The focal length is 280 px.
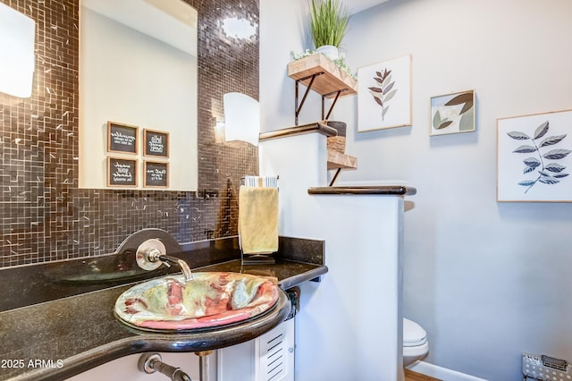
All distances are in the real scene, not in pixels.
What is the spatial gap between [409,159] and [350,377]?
4.94 ft

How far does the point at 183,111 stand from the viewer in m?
1.24

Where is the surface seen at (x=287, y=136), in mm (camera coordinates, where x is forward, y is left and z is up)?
(1513, -7, 290)

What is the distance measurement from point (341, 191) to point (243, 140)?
548 millimetres

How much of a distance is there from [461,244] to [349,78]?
1360mm

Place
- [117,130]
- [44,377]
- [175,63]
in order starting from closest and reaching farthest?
[44,377], [117,130], [175,63]

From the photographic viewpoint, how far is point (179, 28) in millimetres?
1221

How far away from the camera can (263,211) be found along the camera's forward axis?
136cm

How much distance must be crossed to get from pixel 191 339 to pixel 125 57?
1.01 meters

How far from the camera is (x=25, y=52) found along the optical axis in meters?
0.81

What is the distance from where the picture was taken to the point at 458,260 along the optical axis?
1.91 m

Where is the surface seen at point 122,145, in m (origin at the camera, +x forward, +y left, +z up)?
(1.04, 0.60, 0.17)

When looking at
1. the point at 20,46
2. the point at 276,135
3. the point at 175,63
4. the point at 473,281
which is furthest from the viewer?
the point at 473,281

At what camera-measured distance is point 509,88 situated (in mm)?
1775

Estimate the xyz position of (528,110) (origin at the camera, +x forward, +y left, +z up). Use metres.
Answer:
(1.72, -1.48, 0.49)

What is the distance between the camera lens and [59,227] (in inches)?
35.1

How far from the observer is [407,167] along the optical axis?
7.00 ft

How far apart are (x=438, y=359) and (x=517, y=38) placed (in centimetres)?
217

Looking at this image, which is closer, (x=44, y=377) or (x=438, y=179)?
(x=44, y=377)

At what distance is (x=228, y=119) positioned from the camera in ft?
4.55

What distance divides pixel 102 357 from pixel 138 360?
37 cm

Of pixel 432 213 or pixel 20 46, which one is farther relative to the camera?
pixel 432 213

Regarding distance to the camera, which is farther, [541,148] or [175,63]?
[541,148]
